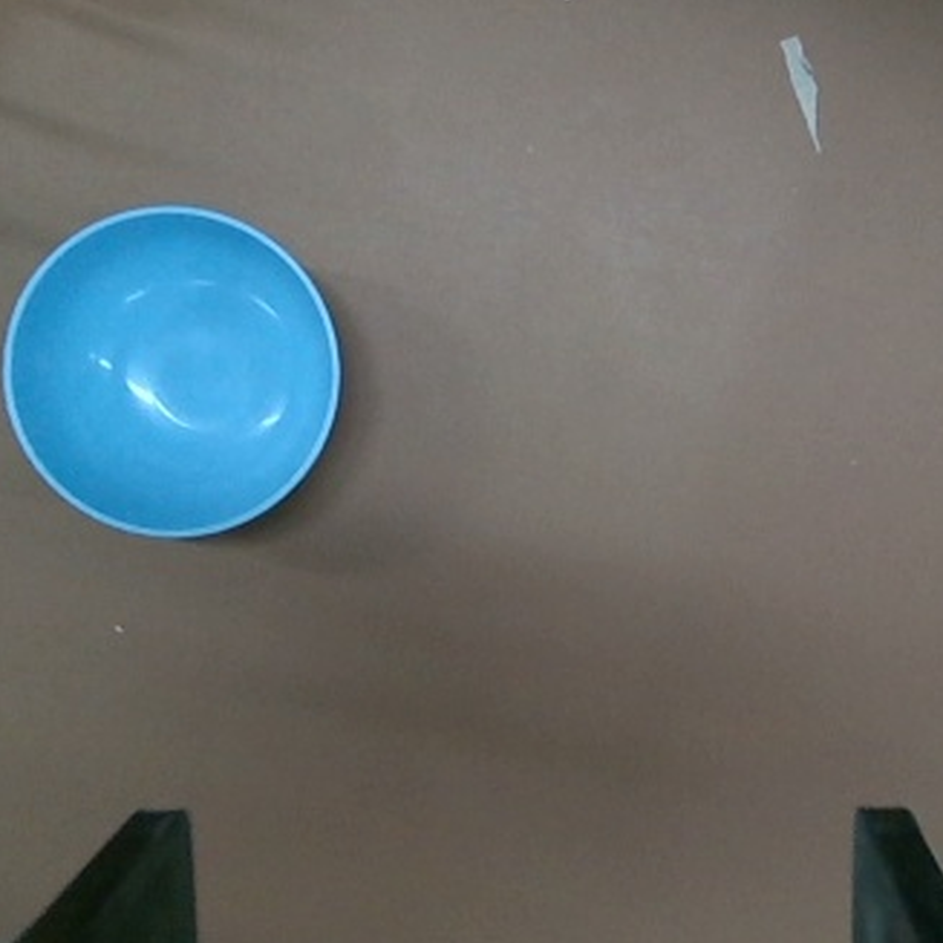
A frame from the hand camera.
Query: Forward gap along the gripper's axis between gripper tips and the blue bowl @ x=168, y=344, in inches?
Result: 13.3 inches
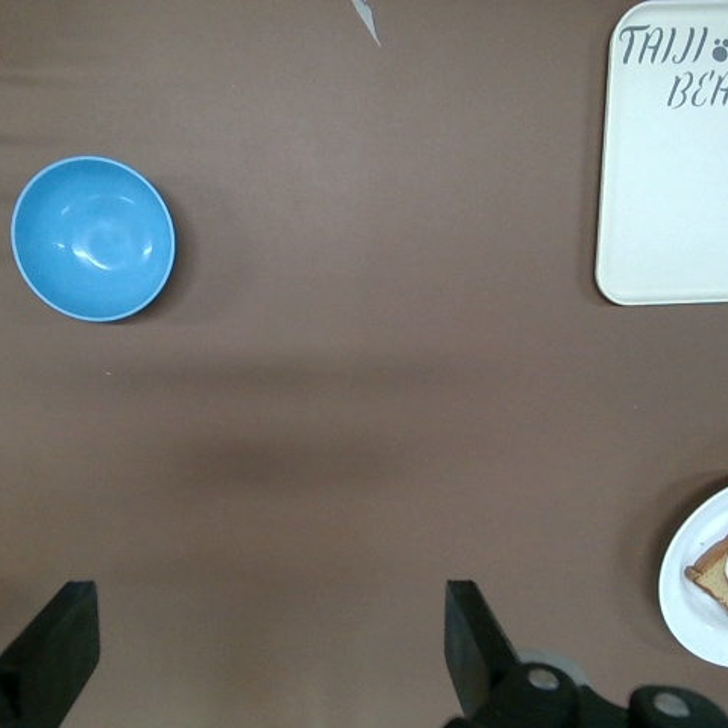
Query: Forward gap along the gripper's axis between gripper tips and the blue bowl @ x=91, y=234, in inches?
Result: 14.9 inches
